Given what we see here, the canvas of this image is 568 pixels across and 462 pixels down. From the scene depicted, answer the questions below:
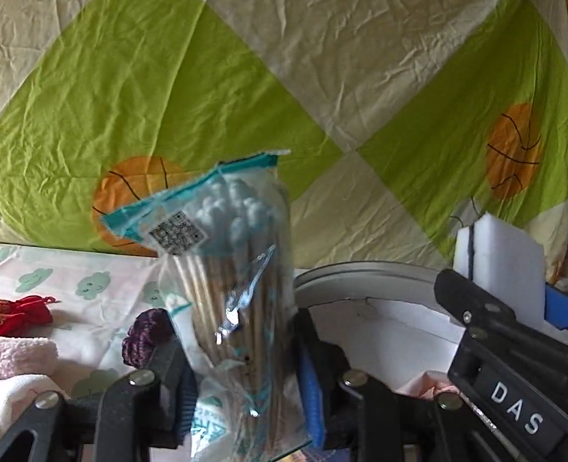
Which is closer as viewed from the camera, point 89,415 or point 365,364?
point 89,415

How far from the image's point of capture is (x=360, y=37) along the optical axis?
31.9 centimetres

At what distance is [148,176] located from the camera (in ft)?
1.160

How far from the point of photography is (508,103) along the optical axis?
380 millimetres

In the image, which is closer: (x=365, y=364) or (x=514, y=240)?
(x=514, y=240)

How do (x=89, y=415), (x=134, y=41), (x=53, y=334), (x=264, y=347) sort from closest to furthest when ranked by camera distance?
(x=89, y=415), (x=264, y=347), (x=53, y=334), (x=134, y=41)

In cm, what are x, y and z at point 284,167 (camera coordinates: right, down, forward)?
(0.1, -7.5, 37.6)

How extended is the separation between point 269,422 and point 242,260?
0.174 ft

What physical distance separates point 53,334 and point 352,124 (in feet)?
1.326

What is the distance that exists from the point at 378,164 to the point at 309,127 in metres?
0.109

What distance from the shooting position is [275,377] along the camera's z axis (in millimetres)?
93

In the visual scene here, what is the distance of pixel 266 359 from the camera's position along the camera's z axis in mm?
92

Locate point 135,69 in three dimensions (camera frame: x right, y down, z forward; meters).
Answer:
(-0.162, -0.184, 0.299)

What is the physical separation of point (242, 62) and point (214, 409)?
33.2cm

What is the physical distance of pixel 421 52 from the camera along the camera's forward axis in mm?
332

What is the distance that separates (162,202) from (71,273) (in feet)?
1.224

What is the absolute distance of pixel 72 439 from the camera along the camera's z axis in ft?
0.178

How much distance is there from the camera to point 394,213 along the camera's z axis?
1.446 feet

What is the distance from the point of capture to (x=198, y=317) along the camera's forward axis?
0.087 meters

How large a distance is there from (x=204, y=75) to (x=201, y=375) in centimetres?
32.0

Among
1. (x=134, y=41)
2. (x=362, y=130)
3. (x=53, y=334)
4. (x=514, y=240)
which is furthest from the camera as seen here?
(x=362, y=130)

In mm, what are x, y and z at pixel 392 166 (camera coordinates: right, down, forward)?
(148, -86, 410)

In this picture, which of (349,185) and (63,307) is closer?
(63,307)
